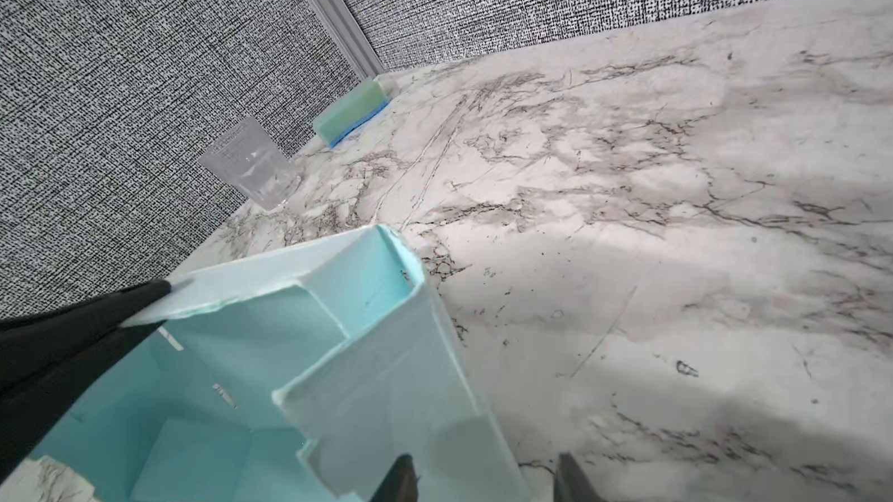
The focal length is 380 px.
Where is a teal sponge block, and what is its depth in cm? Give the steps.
Position in the image: (353, 109)
Edge pixels: (318, 135), (381, 87)
Span in the image = sqrt((381 - 318)^2 + (135 - 87)^2) = 79 px
True span: about 11.1 cm
Depth = focal length * true span / span in the image = 380 * 11.1 / 79 = 53.4 cm
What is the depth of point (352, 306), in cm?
10.9
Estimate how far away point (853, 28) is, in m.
0.22
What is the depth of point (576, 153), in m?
0.27
